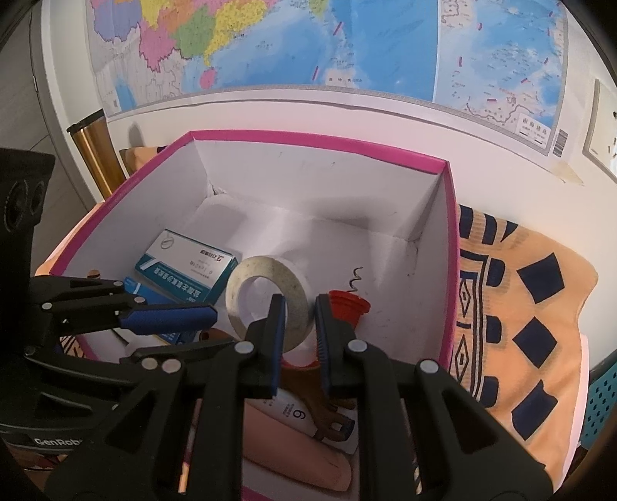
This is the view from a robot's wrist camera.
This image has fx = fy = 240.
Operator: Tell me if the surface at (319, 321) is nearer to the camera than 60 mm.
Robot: no
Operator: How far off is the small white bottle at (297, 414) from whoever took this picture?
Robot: about 133 mm
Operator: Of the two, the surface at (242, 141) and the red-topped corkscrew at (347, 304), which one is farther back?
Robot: the surface at (242, 141)
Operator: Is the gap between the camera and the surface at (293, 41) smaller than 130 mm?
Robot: no
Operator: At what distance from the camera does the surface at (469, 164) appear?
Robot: about 178 mm
